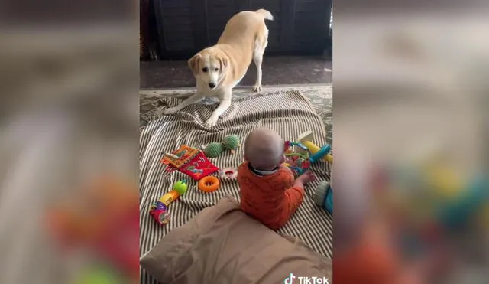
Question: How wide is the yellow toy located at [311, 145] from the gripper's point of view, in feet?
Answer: 0.3 feet

